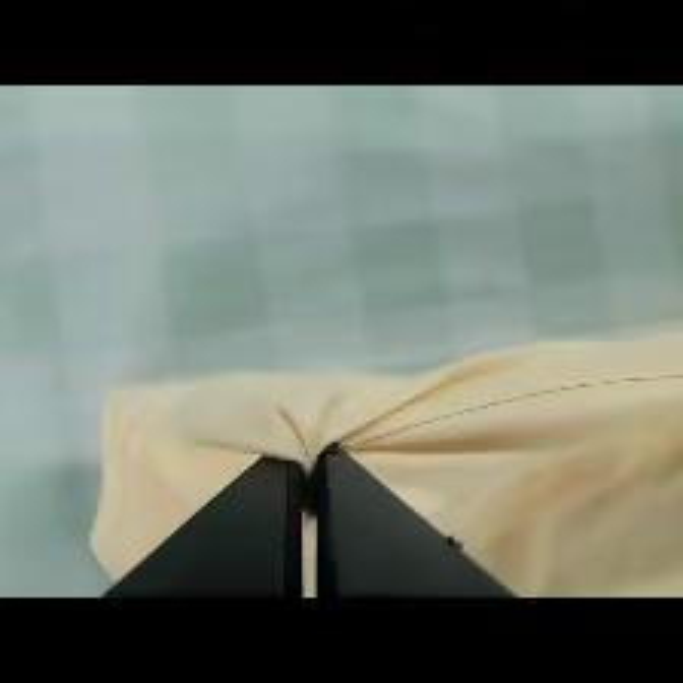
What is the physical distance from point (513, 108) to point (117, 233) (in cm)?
18.2

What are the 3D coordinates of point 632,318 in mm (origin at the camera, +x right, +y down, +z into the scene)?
(144, -16, 336)

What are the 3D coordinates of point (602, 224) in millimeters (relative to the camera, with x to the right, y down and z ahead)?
(130, -59, 336)

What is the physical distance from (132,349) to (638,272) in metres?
0.230

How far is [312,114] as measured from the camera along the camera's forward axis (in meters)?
0.306

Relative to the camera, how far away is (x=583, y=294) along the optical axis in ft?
1.087

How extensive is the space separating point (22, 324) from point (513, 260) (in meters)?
0.206

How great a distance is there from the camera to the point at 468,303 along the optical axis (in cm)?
31.8

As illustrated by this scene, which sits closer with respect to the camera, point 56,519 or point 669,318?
point 56,519

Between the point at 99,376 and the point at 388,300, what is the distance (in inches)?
4.78

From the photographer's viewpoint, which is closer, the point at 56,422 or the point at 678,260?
the point at 56,422

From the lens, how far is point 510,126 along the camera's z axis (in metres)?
0.327

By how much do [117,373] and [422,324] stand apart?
0.127 meters

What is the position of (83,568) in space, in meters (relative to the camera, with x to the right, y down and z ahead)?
(-0.087, 0.080, 0.272)

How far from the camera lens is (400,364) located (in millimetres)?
309

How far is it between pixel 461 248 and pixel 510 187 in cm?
3.8

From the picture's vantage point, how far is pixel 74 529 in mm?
273

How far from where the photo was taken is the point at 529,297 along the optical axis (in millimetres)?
325

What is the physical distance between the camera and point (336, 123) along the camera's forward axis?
308 mm

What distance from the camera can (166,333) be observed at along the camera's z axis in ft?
0.942
